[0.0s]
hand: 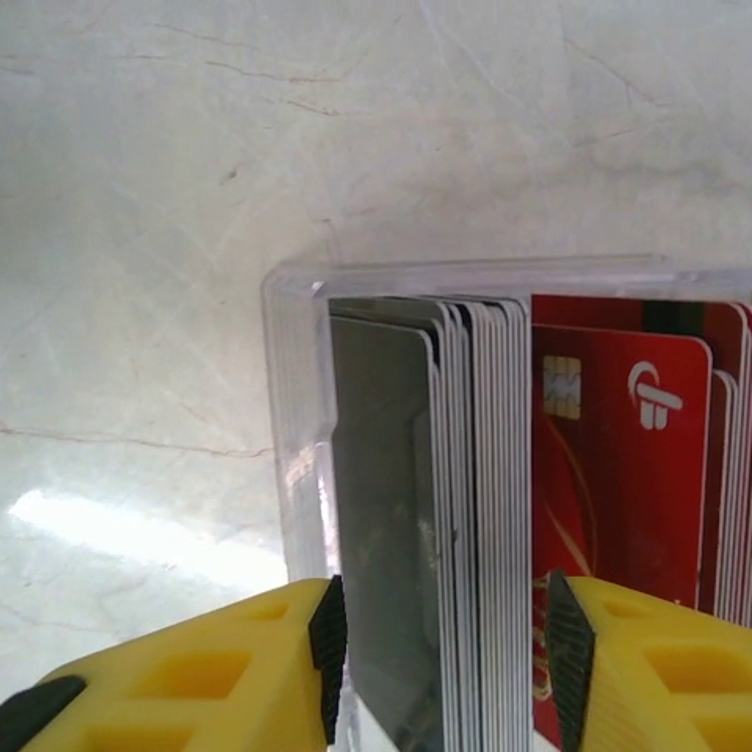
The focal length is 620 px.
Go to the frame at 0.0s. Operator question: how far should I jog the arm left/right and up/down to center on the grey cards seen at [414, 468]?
Just 0.5 cm to the left and 1.8 cm up.
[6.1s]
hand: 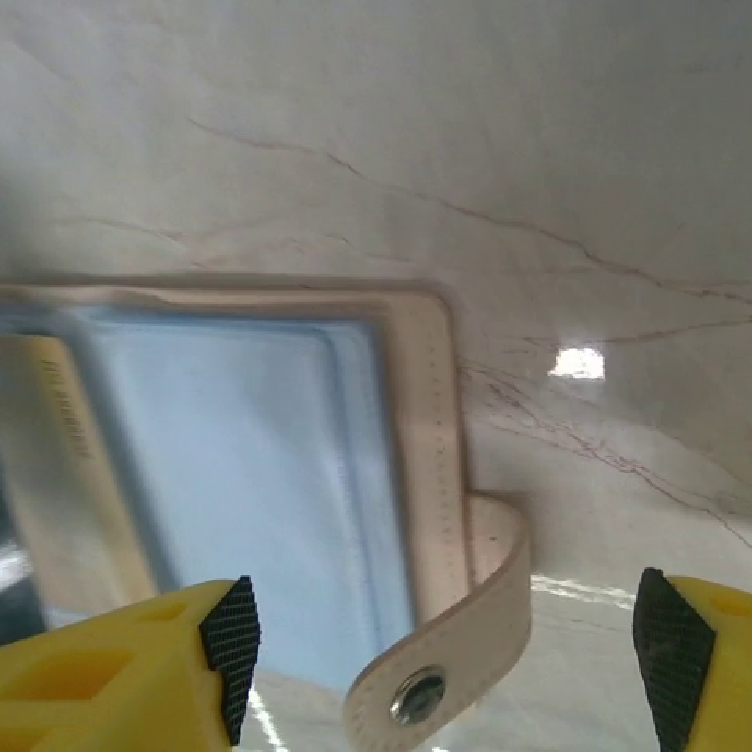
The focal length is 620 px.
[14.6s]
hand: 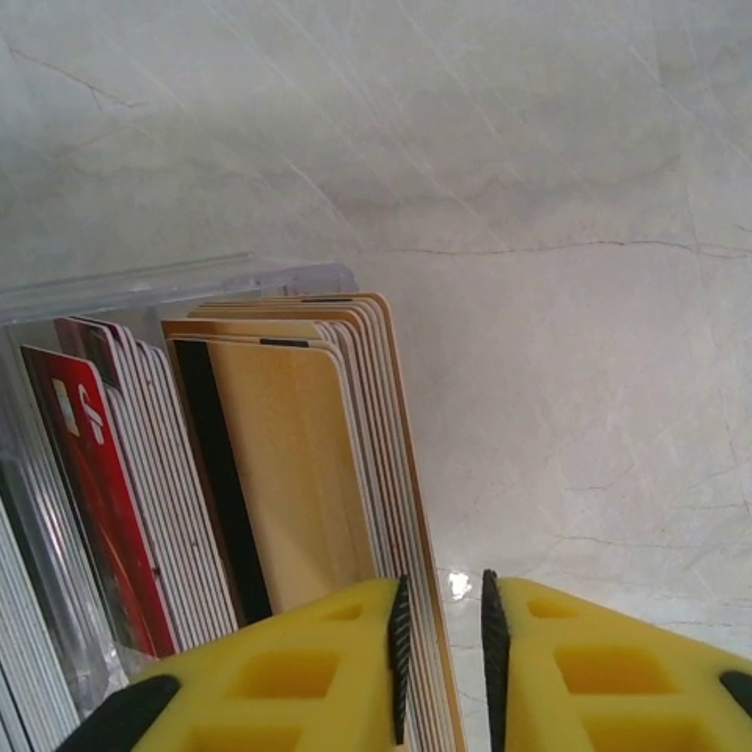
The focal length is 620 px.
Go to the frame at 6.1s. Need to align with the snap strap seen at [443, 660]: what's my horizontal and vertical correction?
Go 0.0 cm to the left and 1.1 cm down.
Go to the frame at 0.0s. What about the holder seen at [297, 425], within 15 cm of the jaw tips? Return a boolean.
true
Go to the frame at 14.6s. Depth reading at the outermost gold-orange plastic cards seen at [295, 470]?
10.3 cm.
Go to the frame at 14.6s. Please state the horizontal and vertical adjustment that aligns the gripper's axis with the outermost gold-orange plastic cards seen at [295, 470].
That's 2.5 cm to the left and 1.3 cm up.
